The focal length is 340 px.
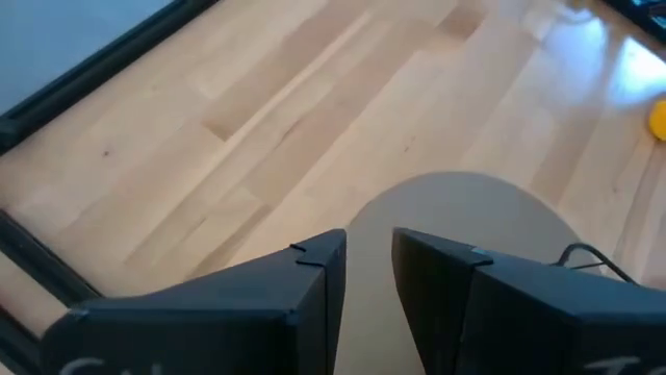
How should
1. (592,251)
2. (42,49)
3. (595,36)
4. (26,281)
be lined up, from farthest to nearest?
(595,36), (592,251), (42,49), (26,281)

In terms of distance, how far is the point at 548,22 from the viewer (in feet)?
1.864

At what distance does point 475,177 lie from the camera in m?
0.436

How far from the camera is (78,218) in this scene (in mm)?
325

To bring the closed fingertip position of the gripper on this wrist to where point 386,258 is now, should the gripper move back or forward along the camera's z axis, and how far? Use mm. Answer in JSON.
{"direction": "forward", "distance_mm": 266}

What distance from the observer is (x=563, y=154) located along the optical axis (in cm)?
48.1

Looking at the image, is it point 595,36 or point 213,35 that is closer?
point 213,35

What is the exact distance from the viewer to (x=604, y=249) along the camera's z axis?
1.445ft

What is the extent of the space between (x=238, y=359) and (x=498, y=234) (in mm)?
435

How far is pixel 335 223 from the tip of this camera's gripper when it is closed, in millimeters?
269

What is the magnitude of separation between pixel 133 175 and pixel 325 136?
0.699 feet

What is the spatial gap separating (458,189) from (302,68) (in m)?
0.253

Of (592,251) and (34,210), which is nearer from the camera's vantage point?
(34,210)

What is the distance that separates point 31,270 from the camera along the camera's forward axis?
28.9 centimetres

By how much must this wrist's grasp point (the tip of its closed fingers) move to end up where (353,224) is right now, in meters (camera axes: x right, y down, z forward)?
(0.010, 0.019, 0.271)

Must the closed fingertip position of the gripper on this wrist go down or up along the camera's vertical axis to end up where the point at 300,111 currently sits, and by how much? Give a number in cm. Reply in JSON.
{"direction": "up", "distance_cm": 11.5}

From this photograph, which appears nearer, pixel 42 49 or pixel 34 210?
pixel 34 210

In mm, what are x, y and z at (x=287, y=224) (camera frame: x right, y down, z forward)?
(-52, 37, 366)

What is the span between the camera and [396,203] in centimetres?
40.1

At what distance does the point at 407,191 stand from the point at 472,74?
0.225 metres

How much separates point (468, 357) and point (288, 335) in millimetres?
39

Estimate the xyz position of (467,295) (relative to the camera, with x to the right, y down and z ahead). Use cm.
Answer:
(2.5, 2.0, 6.5)

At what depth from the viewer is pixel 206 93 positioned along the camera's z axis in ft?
1.302

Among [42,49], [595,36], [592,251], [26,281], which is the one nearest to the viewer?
[26,281]

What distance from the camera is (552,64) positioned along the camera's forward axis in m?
0.538

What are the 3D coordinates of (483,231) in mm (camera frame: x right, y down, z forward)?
(181, 51, 411)

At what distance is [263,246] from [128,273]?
5.07 inches
